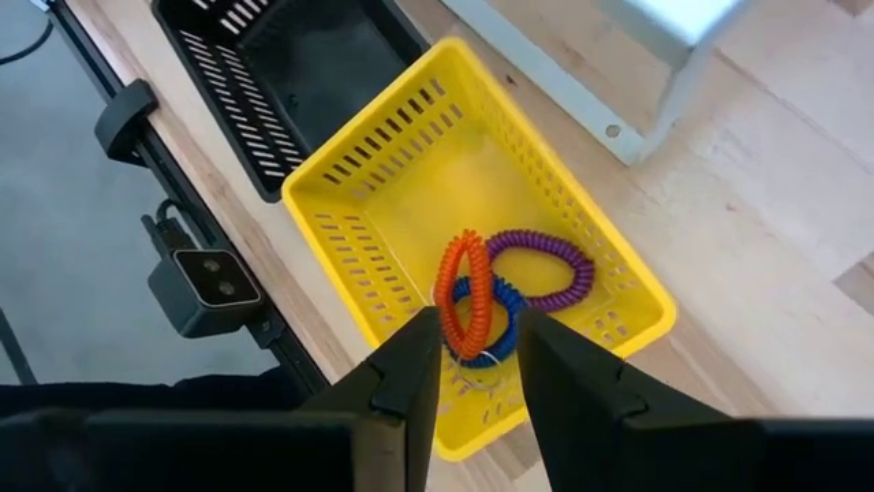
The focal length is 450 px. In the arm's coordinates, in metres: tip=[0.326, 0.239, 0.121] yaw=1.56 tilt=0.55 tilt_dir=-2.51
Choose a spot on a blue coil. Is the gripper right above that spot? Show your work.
Blue coil: pixel (495, 321)
Spot straight below the gripper: (543, 300)
Offset right in the picture ≈ -0.024 m
Offset up in the picture ≈ -0.011 m
Picture right, in the arm's axes = (cos(yaw), sin(yaw)) = (cos(1.56), sin(1.56)) = (0.011, 1.000)
Picture up, in the arm's axes = (-sin(yaw), cos(yaw)) = (-1.000, 0.011)
Move = offset right × picture right + offset up × picture up = -0.024 × (0.011, 1.000) + (-0.011) × (-1.000, 0.011) = (0.011, -0.024) m
Target = tip + move = (0.326, 0.239) + (0.011, -0.024) = (0.337, 0.215) m
Distance to move = √(0.011² + (-0.024)²) = 0.026 m
Lined up (within 0.02 m)? 0.026 ≥ 0.02, so no
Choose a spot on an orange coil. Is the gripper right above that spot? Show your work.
Orange coil: pixel (464, 293)
Spot straight below the gripper: (543, 300)
Offset right in the picture ≈ -0.038 m
Offset up in the picture ≈ 0.004 m
Picture right, in the arm's axes = (cos(yaw), sin(yaw)) = (cos(1.56), sin(1.56)) = (0.011, 1.000)
Picture up, in the arm's axes = (-sin(yaw), cos(yaw)) = (-1.000, 0.011)
Move = offset right × picture right + offset up × picture up = -0.038 × (0.011, 1.000) + 0.004 × (-1.000, 0.011) = (-0.004, -0.038) m
Target = tip + move = (0.326, 0.239) + (-0.004, -0.038) = (0.322, 0.201) m
Distance to move = √((-0.004)² + (-0.038)²) = 0.038 m
Lined up (within 0.02 m)? 0.038 ≥ 0.02, so no
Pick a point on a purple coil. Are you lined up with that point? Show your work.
Purple coil: pixel (546, 267)
Spot straight below the gripper: (543, 300)
Offset right in the picture ≈ 0.002 m
Offset up in the picture ≈ 0.017 m
Picture right, in the arm's axes = (cos(yaw), sin(yaw)) = (cos(1.56), sin(1.56)) = (0.011, 1.000)
Picture up, in the arm's axes = (-sin(yaw), cos(yaw)) = (-1.000, 0.011)
Move = offset right × picture right + offset up × picture up = 0.002 × (0.011, 1.000) + 0.017 × (-1.000, 0.011) = (-0.017, 0.002) m
Target = tip + move = (0.326, 0.239) + (-0.017, 0.002) = (0.309, 0.241) m
Distance to move = √((-0.017)² + 0.002²) = 0.017 m
Lined up (within 0.02 m)? 0.017 < 0.02, so yes
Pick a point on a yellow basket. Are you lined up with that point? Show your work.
Yellow basket: pixel (424, 185)
Spot straight below the gripper: (543, 300)
Offset right in the picture ≈ -0.066 m
Offset up in the picture ≈ 0.065 m
Picture right, in the arm's axes = (cos(yaw), sin(yaw)) = (cos(1.56), sin(1.56)) = (0.011, 1.000)
Picture up, in the arm's axes = (-sin(yaw), cos(yaw)) = (-1.000, 0.011)
Move = offset right × picture right + offset up × picture up = -0.066 × (0.011, 1.000) + 0.065 × (-1.000, 0.011) = (-0.066, -0.065) m
Target = tip + move = (0.326, 0.239) + (-0.066, -0.065) = (0.260, 0.174) m
Distance to move = √((-0.066)² + (-0.065)²) = 0.093 m
Lined up (within 0.02 m)? 0.093 ≥ 0.02, so no
